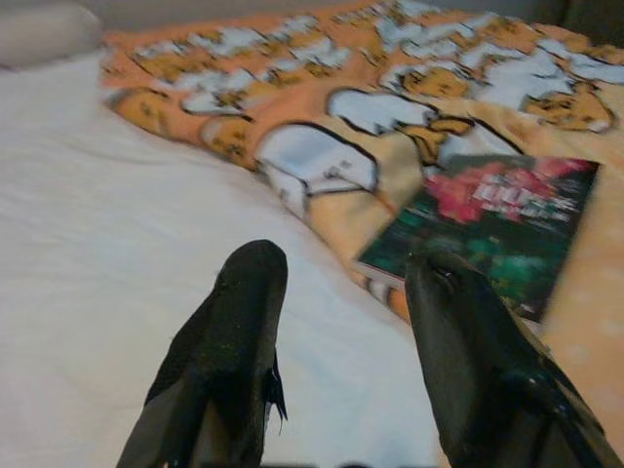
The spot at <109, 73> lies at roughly 83.4 cm from the camera.
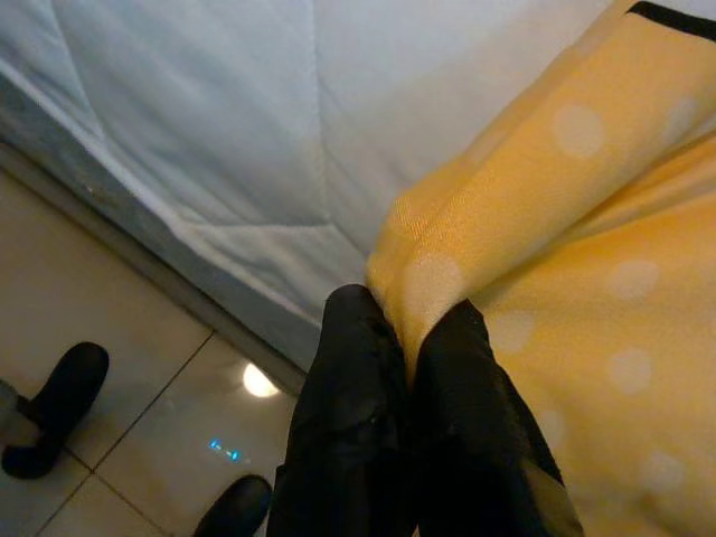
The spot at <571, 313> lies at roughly 9.7 cm from the camera.
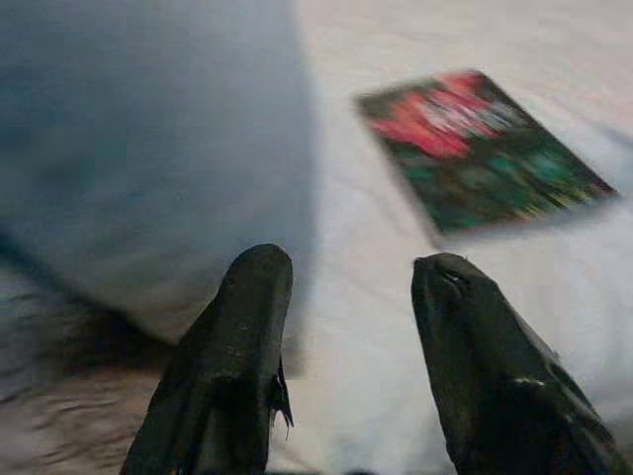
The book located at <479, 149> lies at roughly 33.9 cm from the camera.
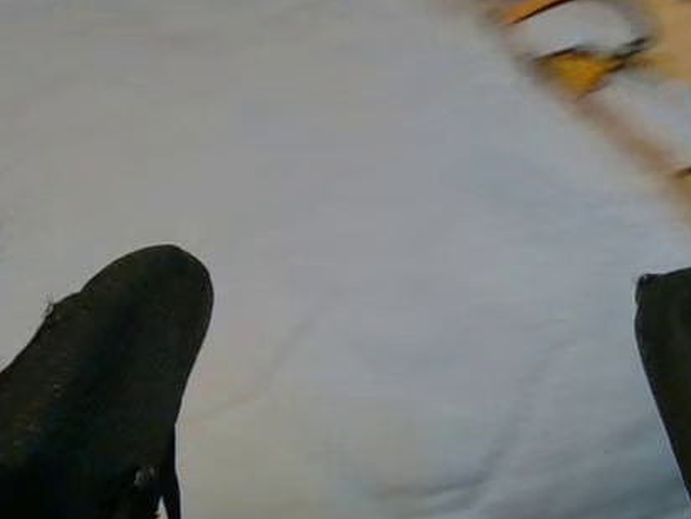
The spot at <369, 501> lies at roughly 31.9 cm from the camera.
